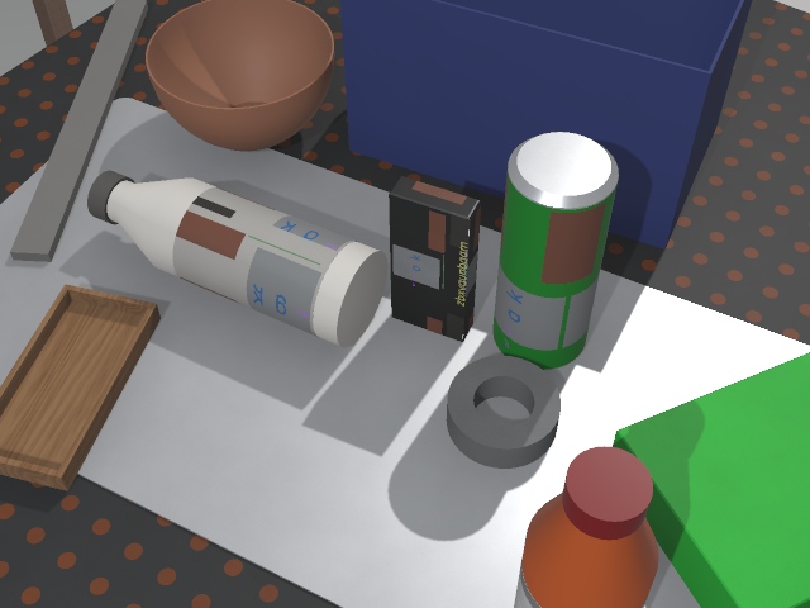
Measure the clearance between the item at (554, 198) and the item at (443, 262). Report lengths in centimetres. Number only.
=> 1.2
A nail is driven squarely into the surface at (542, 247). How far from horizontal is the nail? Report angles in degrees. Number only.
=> 0
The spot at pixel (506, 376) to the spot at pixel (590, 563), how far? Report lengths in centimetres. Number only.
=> 20.0
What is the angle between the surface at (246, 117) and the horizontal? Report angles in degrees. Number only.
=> 86
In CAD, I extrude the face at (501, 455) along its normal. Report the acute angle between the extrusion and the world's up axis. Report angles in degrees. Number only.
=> 89
